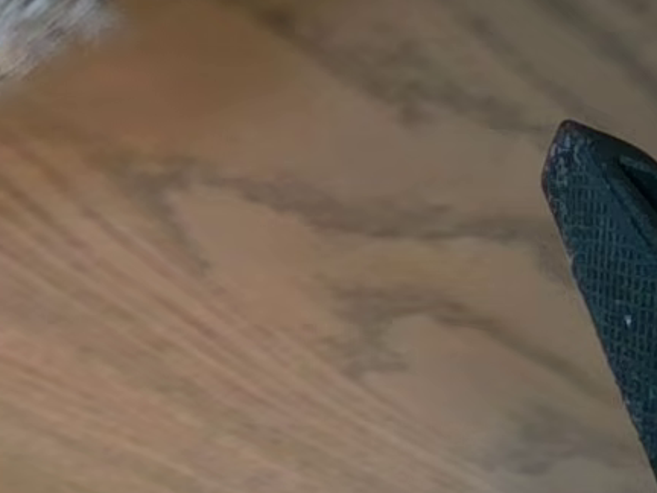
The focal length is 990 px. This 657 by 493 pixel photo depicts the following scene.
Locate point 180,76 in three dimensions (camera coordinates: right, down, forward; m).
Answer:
(-0.029, -0.033, 0.188)

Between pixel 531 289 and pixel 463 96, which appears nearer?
pixel 463 96

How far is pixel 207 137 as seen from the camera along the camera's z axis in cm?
20.4

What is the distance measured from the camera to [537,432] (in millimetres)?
345

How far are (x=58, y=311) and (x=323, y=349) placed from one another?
7.6cm

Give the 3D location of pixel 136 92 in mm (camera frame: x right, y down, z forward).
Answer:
(-38, -30, 190)

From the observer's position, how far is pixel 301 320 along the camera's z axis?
0.270 meters

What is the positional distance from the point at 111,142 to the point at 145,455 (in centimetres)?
17.0

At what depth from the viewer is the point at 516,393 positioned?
1.049 ft

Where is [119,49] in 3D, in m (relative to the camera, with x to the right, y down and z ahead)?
(-0.039, -0.037, 0.180)

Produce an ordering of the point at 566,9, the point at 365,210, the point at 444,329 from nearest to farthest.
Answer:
the point at 566,9 → the point at 365,210 → the point at 444,329

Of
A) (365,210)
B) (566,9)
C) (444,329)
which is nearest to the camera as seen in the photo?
(566,9)

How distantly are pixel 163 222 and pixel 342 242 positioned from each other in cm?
4.3

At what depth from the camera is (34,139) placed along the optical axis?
19.8cm

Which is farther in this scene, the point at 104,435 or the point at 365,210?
the point at 104,435

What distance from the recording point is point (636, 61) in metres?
0.201

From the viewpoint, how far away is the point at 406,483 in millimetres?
376

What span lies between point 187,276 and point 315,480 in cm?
14.7

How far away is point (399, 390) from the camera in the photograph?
1.025 ft

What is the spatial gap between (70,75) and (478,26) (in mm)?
76

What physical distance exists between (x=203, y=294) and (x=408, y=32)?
9.8 cm

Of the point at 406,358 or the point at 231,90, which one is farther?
the point at 406,358

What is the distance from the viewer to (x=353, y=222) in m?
0.236
